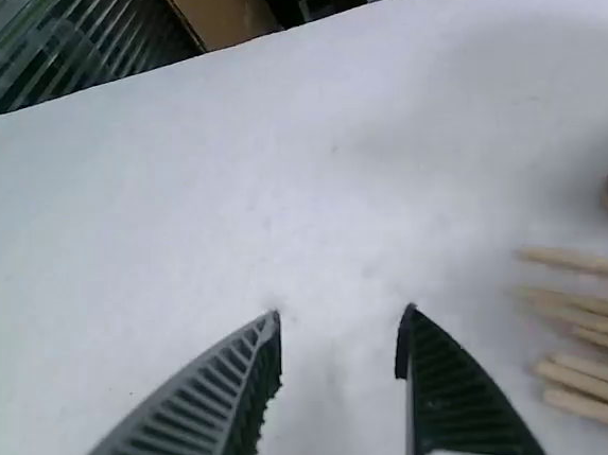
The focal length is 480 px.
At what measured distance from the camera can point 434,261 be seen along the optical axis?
0.696 feet

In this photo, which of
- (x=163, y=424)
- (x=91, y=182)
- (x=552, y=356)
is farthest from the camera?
(x=91, y=182)

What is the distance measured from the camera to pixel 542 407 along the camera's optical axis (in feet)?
0.532

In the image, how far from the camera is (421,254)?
217mm

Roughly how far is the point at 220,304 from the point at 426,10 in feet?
0.802

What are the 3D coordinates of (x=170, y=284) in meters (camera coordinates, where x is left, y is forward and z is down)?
(0.075, 0.268, 0.032)

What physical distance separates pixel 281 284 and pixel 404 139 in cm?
10.6

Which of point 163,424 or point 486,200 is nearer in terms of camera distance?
point 163,424

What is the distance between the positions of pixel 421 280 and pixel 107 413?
0.534ft

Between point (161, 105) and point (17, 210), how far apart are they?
14.5cm

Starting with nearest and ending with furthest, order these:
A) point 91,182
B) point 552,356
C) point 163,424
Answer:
point 163,424 → point 552,356 → point 91,182

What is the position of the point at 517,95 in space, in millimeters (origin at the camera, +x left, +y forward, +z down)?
(-111, 250, -68)

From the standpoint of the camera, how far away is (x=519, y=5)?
0.294m

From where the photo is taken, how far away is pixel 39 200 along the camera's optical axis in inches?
15.25

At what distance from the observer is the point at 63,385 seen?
0.836ft

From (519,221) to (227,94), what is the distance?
241mm

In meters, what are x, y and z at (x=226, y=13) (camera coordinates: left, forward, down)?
(0.164, 1.023, -0.454)

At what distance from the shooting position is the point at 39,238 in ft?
1.159

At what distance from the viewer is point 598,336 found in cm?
16.8

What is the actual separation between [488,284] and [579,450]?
2.60 inches

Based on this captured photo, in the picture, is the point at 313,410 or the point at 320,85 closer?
the point at 313,410

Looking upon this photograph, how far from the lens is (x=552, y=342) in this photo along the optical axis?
6.83 inches

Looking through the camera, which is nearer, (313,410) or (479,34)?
(313,410)
